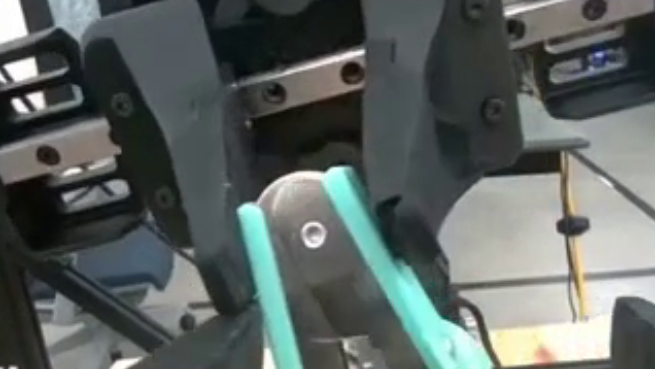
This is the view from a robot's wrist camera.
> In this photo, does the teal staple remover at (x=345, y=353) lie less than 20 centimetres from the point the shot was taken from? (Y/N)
Y
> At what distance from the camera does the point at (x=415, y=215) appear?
Its depth is about 10.3 centimetres.
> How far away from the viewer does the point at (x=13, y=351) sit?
60.3 centimetres from the camera.
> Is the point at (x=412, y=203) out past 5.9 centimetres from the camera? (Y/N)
Y
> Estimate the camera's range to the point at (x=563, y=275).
About 275.3 centimetres.
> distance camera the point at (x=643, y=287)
The depth is 263.2 centimetres.
